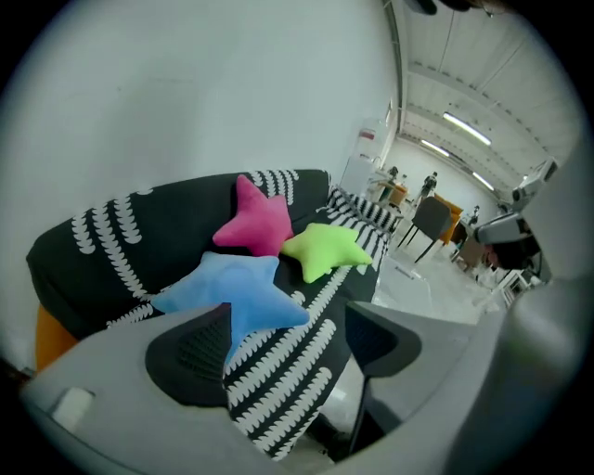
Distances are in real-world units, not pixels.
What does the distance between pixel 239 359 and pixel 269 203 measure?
1.550 feet

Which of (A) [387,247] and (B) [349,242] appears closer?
(B) [349,242]

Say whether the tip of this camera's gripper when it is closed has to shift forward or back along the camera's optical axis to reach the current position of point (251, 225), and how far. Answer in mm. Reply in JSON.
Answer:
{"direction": "forward", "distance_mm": 309}

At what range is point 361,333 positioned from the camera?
0.217 feet

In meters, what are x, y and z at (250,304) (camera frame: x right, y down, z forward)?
(-0.094, 0.135, 0.251)

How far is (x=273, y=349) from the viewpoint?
0.298 meters

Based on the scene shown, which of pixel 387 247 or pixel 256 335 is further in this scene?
pixel 387 247

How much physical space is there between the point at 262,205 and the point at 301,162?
0.517 metres

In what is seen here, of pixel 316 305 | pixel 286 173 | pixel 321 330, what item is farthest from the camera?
pixel 286 173

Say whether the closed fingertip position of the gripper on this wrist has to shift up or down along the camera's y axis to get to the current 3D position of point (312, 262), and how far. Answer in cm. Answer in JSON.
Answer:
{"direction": "down", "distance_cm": 3.3}

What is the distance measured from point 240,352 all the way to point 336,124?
134.4 cm

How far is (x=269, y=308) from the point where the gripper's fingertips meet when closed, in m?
0.192

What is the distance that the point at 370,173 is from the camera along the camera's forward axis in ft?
4.496

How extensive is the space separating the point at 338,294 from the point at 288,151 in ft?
2.338

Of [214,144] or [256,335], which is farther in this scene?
[214,144]

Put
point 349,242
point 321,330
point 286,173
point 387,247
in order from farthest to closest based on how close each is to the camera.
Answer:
point 387,247, point 286,173, point 349,242, point 321,330

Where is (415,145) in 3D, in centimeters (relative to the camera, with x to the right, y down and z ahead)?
(451.9, -352.1, 394.8)

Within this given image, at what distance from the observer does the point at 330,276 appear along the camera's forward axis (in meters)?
0.547

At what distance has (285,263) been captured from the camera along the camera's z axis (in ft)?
1.800

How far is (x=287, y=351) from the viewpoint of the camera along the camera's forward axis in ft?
0.994

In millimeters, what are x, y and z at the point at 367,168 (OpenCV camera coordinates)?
(744, -735, 1357)

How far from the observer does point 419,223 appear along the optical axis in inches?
55.60

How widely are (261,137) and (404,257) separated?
1.987 m

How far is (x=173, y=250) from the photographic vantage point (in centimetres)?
33.4

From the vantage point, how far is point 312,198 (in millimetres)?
925

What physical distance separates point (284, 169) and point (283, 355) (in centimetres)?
79.3

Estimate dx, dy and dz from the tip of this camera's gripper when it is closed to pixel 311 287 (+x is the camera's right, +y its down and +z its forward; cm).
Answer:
(3.8, 13.1, 37.8)
